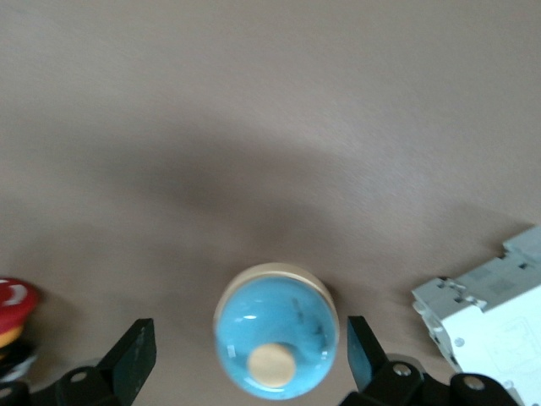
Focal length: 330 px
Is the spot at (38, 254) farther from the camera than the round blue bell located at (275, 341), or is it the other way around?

the spot at (38, 254)

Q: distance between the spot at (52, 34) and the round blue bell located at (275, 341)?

0.184 meters

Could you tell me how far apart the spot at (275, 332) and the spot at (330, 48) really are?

0.135 meters

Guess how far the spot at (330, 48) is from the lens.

0.158 meters

